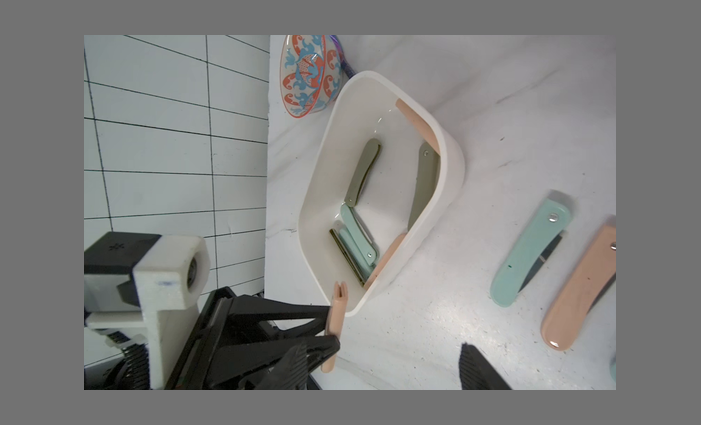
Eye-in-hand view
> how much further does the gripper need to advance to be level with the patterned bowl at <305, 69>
around 36.9 cm
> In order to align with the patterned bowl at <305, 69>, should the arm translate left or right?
left
